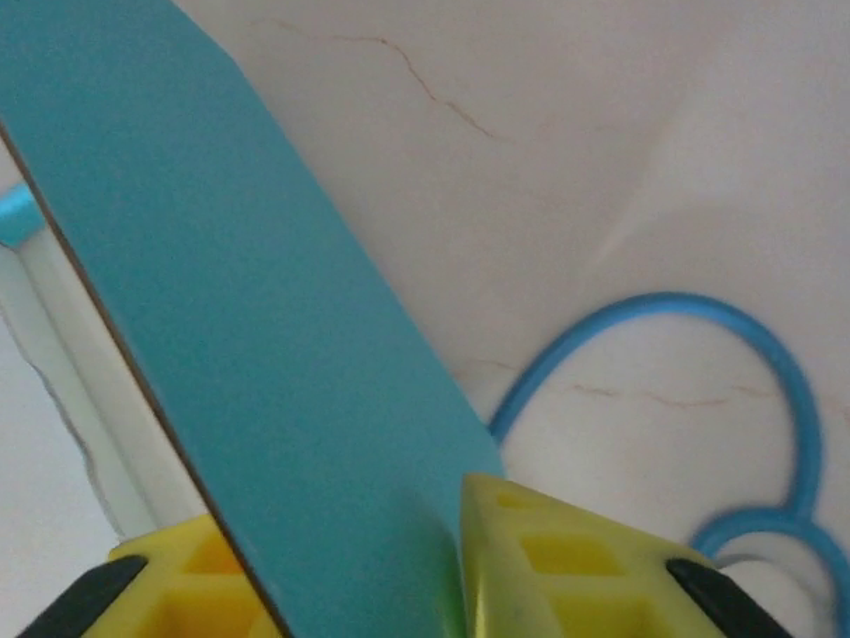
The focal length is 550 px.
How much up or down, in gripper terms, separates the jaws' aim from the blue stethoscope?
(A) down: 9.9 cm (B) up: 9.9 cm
(A) down: 9.9 cm
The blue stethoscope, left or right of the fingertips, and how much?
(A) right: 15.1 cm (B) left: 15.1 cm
(A) right: 15.1 cm
